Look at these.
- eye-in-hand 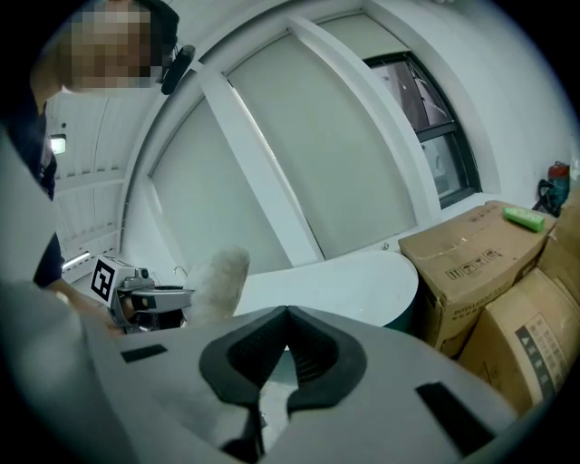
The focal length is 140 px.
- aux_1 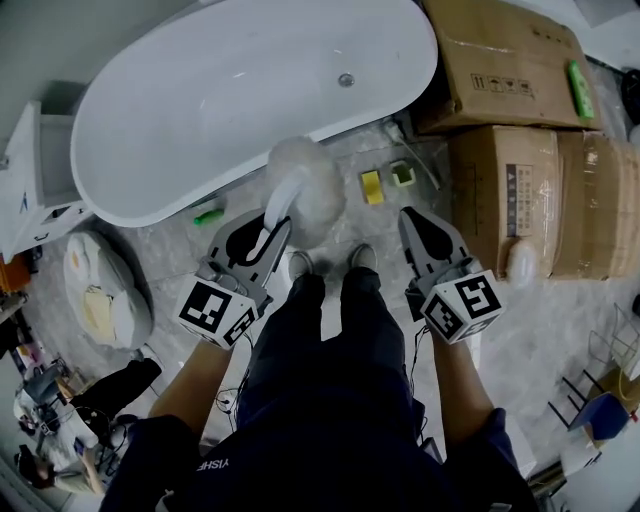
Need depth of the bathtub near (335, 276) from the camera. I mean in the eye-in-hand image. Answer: Maybe 771 mm.
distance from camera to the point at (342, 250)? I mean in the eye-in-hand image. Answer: The camera is 1031 mm from the point at (342, 250).
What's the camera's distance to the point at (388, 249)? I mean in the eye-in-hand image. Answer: The point at (388, 249) sits about 799 mm away.
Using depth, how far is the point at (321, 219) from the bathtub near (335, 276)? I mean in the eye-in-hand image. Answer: approx 430 mm
